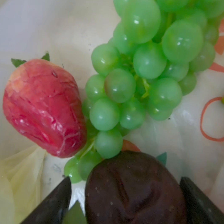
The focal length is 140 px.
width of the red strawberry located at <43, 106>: 6 centimeters
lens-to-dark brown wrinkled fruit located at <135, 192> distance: 7 centimeters
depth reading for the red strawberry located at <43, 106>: 9 centimeters
